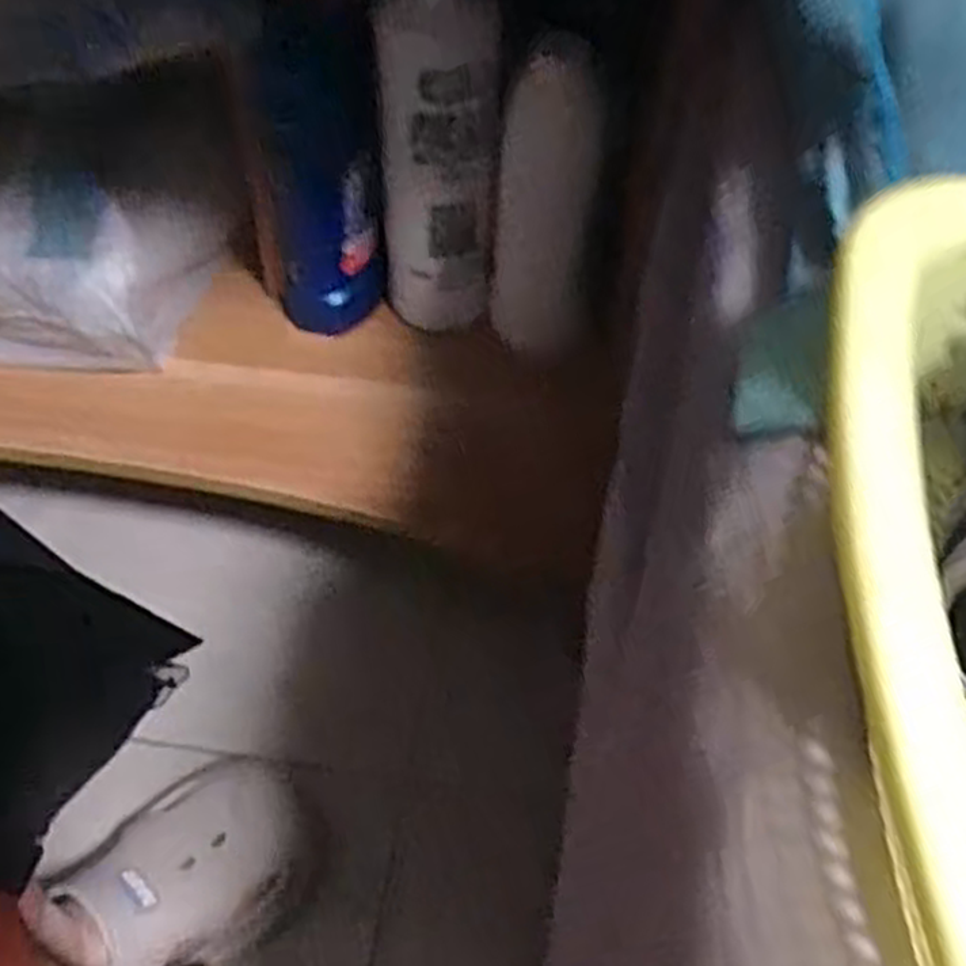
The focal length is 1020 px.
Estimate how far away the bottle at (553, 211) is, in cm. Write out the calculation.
Opposite edges: (564, 30), (531, 354)
Real size ≈ 20.6 cm
Size in pixels = sqrt((564 - 531)^2 + (354 - 30)^2) = 326 px
Distance from the camera = focal length * real size / size in pixels = 1020 * 20.6 / 326 = 64.5 cm
